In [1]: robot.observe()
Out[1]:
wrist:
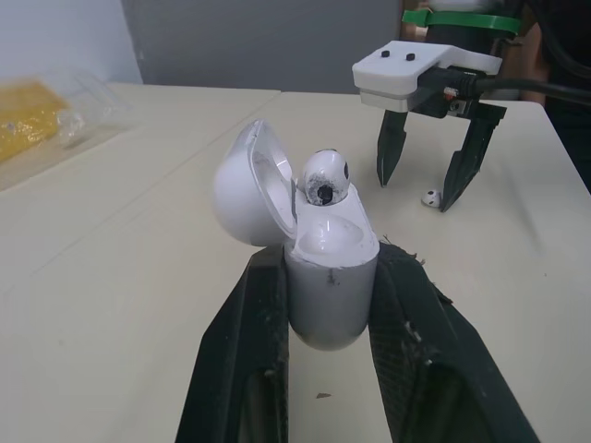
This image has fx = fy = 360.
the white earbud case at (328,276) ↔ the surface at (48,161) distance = 46.8 cm.
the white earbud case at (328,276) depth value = 7.2 cm.
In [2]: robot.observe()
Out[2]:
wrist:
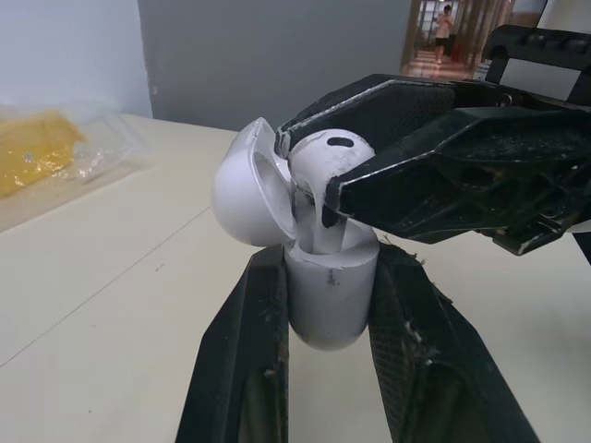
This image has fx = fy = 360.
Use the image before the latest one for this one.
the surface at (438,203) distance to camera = 29.6 cm.
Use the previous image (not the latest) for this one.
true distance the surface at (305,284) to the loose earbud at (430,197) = 25.0 cm.
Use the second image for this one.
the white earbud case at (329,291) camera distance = 7.3 cm.
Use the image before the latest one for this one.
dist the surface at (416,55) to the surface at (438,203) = 12.6 cm.
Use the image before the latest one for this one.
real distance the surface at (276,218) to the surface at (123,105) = 52.0 cm.
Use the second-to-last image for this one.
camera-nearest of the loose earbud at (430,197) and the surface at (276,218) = The surface at (276,218).
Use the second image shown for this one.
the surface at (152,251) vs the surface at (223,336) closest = The surface at (223,336).
